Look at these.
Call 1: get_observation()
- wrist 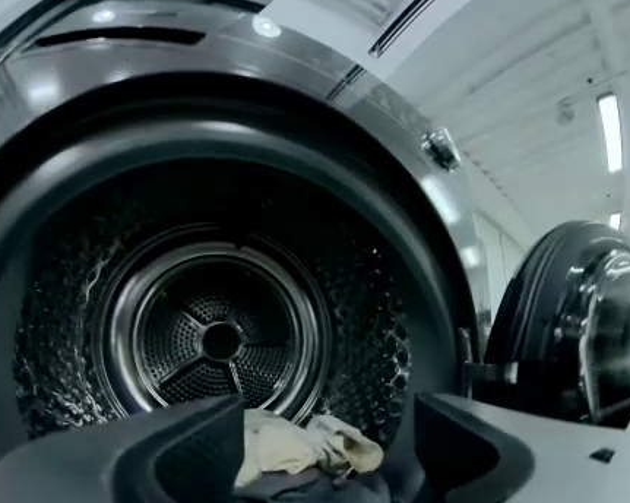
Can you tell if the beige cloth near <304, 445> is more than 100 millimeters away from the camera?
Yes

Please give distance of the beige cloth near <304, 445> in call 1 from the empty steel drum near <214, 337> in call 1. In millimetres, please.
374

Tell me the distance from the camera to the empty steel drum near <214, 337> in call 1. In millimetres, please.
486

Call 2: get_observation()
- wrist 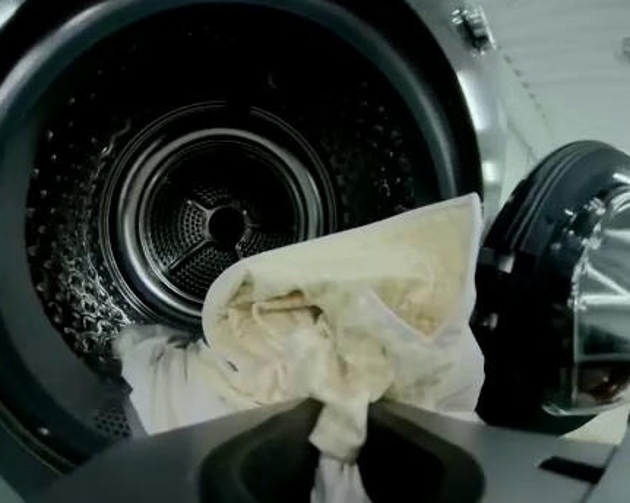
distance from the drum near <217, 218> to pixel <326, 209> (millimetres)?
288

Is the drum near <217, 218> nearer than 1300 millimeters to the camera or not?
Yes

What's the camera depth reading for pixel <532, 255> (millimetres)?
166

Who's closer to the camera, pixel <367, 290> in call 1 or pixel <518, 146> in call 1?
pixel <367, 290> in call 1

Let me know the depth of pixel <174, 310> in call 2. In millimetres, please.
488

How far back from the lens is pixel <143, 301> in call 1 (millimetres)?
438

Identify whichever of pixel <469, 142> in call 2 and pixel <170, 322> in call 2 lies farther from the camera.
pixel <170, 322> in call 2

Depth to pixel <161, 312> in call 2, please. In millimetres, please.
468

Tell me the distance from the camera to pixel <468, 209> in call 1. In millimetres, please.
258

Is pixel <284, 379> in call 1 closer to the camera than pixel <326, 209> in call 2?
Yes

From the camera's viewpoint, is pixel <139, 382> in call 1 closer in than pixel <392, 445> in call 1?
No

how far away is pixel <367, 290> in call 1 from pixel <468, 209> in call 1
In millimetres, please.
262

